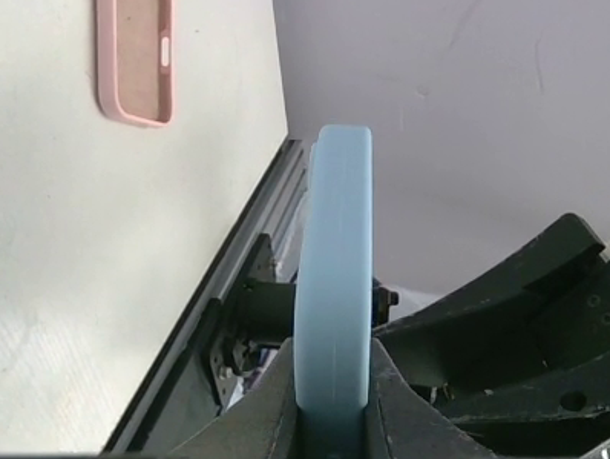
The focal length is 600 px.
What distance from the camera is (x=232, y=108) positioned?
1.891 ft

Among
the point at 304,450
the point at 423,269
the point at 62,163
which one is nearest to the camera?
the point at 304,450

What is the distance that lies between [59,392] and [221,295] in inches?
9.11

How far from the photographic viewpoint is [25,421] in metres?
0.302

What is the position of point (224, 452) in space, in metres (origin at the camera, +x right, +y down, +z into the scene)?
(-0.010, 0.029, 0.077)

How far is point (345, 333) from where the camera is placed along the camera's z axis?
9.8 centimetres

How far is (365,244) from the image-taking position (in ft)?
0.342

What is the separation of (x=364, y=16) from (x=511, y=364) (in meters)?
0.564

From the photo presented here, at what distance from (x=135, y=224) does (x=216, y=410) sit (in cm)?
22.5

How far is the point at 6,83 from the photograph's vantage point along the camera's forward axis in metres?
0.290

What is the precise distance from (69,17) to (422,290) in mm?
708

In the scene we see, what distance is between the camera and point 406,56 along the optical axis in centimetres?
74.4

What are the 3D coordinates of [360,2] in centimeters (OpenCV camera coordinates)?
(6.6, -26.3, 72.0)

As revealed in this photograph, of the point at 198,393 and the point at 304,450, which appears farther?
the point at 198,393

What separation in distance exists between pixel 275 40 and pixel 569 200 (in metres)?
0.437

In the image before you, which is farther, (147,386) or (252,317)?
(252,317)

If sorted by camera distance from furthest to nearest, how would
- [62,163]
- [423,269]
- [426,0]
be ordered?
[423,269]
[426,0]
[62,163]

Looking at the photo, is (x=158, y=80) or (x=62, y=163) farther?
(x=158, y=80)

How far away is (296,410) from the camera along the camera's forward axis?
97mm

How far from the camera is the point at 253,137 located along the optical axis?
2.101 ft

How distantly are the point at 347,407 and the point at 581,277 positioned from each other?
18.7 cm

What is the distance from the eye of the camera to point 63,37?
0.331 m

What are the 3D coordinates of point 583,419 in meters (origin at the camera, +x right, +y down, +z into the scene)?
(0.103, 0.070, 0.211)
